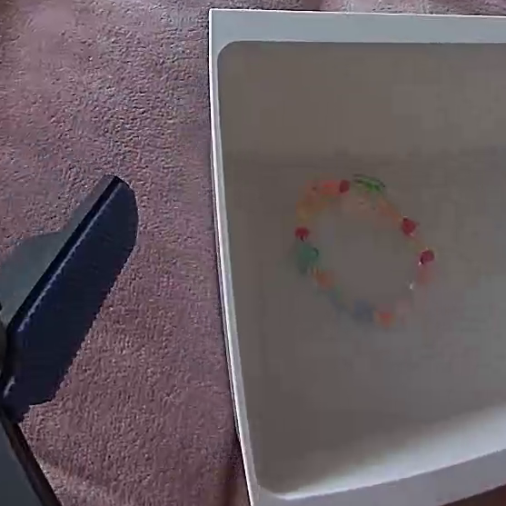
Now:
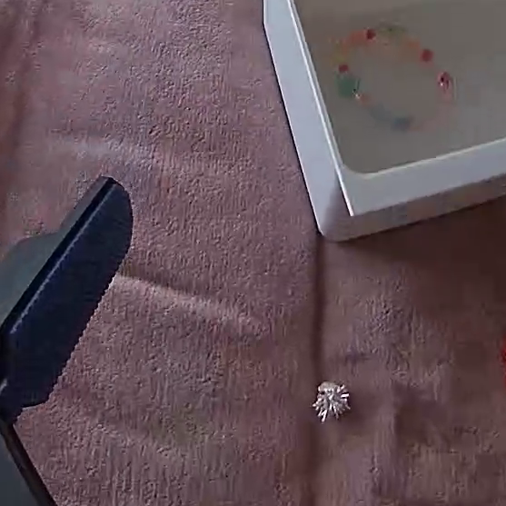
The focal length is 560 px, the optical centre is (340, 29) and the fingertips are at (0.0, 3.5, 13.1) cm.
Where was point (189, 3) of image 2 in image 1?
[118, 113]
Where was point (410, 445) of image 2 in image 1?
out of view
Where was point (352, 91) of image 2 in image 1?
[308, 265]
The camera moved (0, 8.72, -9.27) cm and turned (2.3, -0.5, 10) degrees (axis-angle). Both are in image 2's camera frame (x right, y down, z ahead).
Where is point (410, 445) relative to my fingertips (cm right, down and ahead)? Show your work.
In image 1: out of view, so can't triangulate
Depth by eye ≈ 22.1 cm
Right of the camera ≈ 3.5 cm
Down from the camera ≈ 20.8 cm
From the fingertips = (right, down, depth) − fingertips = (3.5, 20.8, 22.1) − (0.0, 3.5, 13.1) = (3.5, 17.3, 9.0) cm
Would the fingertips close on that exact spot? no
